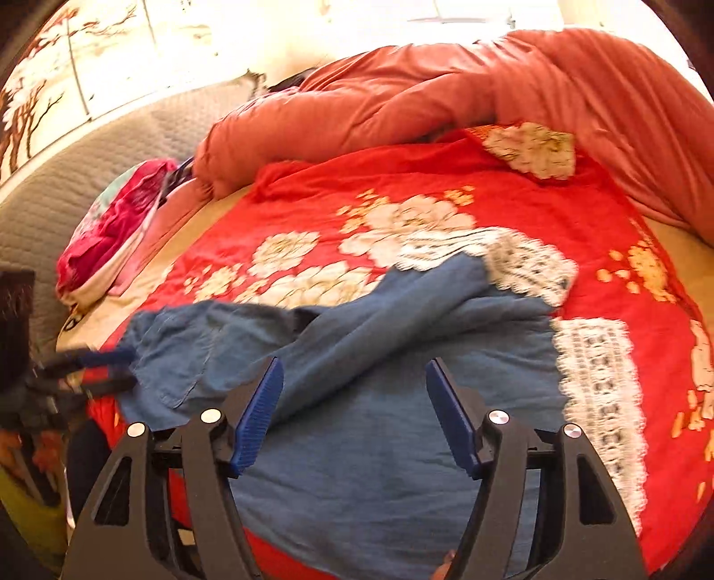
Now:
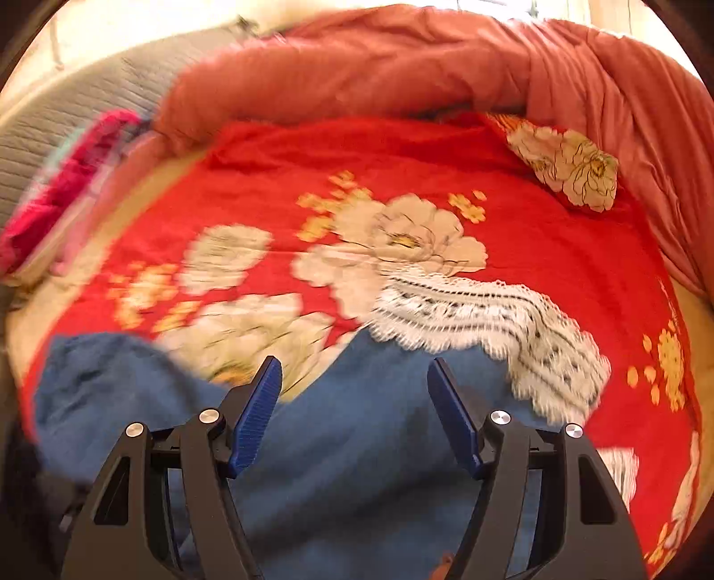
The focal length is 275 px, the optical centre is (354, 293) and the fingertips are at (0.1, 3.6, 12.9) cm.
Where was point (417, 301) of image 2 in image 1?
[425, 247]
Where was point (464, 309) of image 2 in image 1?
[457, 245]
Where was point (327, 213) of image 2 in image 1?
[358, 215]
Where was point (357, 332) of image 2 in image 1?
[388, 270]
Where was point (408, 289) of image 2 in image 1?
[419, 243]
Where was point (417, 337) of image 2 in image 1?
[427, 264]
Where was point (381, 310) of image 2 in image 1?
[402, 255]
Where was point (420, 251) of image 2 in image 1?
[426, 226]
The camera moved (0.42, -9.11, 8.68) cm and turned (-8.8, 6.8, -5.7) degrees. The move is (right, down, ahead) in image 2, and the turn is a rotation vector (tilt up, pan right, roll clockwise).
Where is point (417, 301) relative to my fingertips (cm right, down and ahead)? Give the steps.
In image 1: (425, 247)
Lens distortion: small
With the camera's turn undone = (425, 247) rotated by (8.8, -6.8, 5.7) degrees = (399, 210)
Disparity in y = 210 − 301 = -91 px
Pixels from centre = 210 − 293 = -83 px
Depth = (focal length × move down − pixels from centre × move ahead) / disparity = (275 × (-9.11) − (-83) × 8.68) / (-91) = (-2505.25 − (-720.44)) / (-91) = -1784.81 / (-91) = 19.6 cm
Right of the camera = (x − centre x) × depth / focal length = (417 − 354) × 19.6 / 275 = 4.5 cm
Down from the camera = (y − centre y) × depth / focal length = (301 − 293) × 19.6 / 275 = 0.6 cm
Offset = (right, down, depth) − fingertips = (4.5, 0.6, 19.6) − (0.1, 3.6, 12.9) = (4.4, -3.0, 6.7) cm
Would the fingertips close on that exact spot? no
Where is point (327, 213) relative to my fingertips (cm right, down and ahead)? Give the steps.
In image 1: (358, 215)
Lens distortion: small
With the camera's turn undone = (358, 215) rotated by (8.8, -6.8, 5.7) degrees = (335, 166)
Disparity in y = 166 − 213 = -47 px
Pixels from centre = 166 − 293 = -127 px
Depth = (focal length × move down − pixels from centre × move ahead) / disparity = (275 × (-9.11) − (-127) × 8.68) / (-47) = (-2505.25 − (-1102.36)) / (-47) = -1402.89 / (-47) = 29.8 cm
Right of the camera ≈ -3.1 cm
Down from the camera ≈ -8.9 cm
Offset = (right, down, depth) − fingertips = (-3.1, -8.9, 29.8) − (0.1, 3.6, 12.9) = (-3.2, -12.5, 16.9) cm
Would the fingertips close on that exact spot? no
